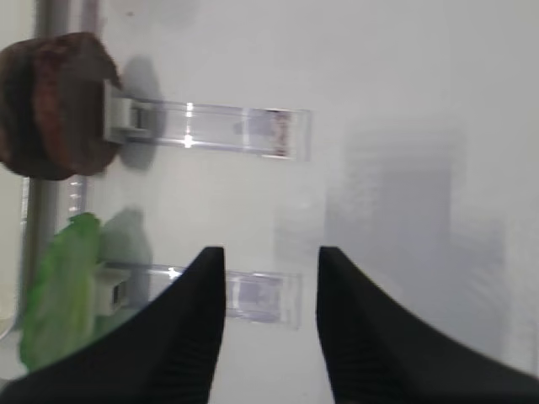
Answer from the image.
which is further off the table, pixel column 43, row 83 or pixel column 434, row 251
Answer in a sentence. Pixel column 43, row 83 is higher.
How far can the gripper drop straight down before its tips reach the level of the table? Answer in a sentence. The tips are 187 mm up.
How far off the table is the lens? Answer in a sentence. The camera is at 309 mm.
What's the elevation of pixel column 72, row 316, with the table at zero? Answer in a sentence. Its height is 59 mm.
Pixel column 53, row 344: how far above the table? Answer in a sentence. It's 79 mm up.
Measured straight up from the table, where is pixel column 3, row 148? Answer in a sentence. It's 82 mm up.
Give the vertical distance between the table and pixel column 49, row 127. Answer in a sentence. It's 89 mm up.
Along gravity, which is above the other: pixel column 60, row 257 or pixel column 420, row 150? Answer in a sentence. It's pixel column 60, row 257.
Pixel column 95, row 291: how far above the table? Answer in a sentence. Its height is 43 mm.
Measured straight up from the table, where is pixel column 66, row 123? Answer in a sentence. It's 84 mm up.
